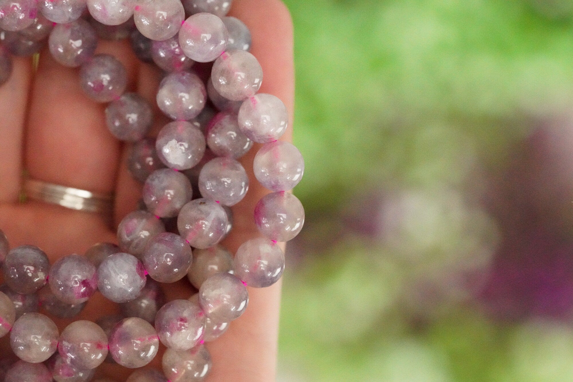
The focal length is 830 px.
- Find the depth of the translucent stone bead near [33, 338]. Measure in m. Reply in plain English.
- About 0.14 m from the camera.
- What's the length of the vector from the plain band ring near [69, 197] to the translucent stone bead near [33, 338] (m)? Reply in plain English.
- It's about 0.04 m.
- Work out how far the plain band ring is from the camera's viewpoint. Measure in m. Reply in plain English.
- Maybe 0.17 m.
